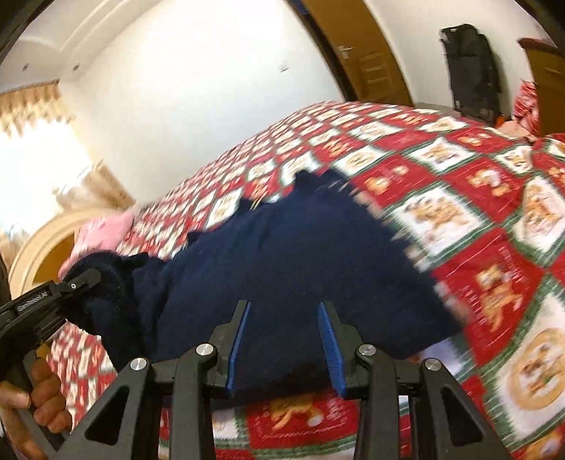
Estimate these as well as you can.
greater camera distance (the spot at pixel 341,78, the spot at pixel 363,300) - The spot at pixel 341,78.
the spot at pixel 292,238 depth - 234 millimetres.
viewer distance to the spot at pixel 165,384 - 58 millimetres.
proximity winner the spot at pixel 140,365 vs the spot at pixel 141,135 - The spot at pixel 140,365.
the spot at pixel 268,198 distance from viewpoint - 422 millimetres.
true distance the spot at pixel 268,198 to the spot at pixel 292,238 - 204 millimetres.
